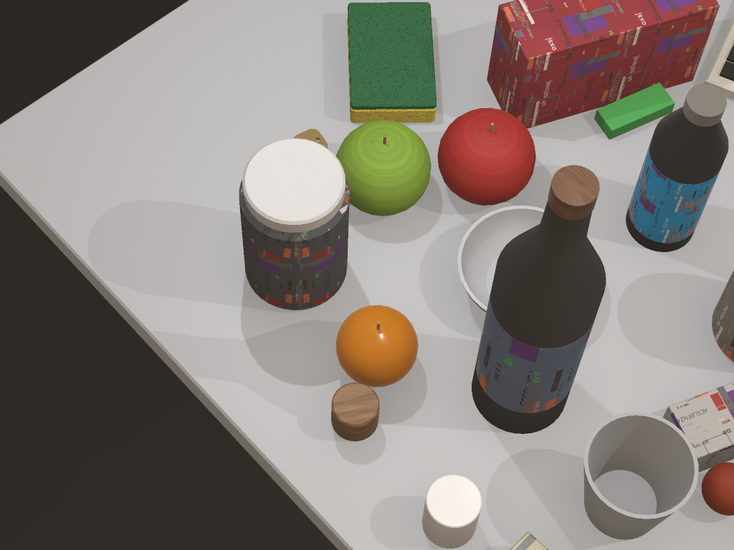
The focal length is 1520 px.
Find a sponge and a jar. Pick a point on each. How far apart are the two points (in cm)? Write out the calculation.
Sponge: at (391, 62), depth ≈ 132.1 cm
Jar: at (294, 223), depth ≈ 111.3 cm
Offset across the image ≈ 16.5 cm
Depth offset = 132.1 − 111.3 = 20.8 cm
Distance = √(offset across the image² + depth offset²) = √(16.5² + 20.8²) = 26.5 cm
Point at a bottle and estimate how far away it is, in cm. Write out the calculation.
Pixel: (679, 172)
Edge pixels: (646, 153), (715, 181)
Span in the image = √((715 − 646)² + (181 − 153)²) = 74 px
Physical span ≈ 5.7 cm
Distance = focal length × physical span ÷ span in the image = 1520 × 5.7 ÷ 74 = 117.1 cm
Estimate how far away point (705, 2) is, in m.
1.263
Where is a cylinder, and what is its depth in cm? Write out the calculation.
Pixel: (451, 511)
Edge pixels: (424, 504), (478, 518)
Span in the image = √((478 − 424)² + (518 − 504)²) = 56 px
Physical span ≈ 4.0 cm
Distance = focal length × physical span ÷ span in the image = 1520 × 4.0 ÷ 56 = 108.6 cm
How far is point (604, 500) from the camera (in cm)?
107.3
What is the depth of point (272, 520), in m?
1.926
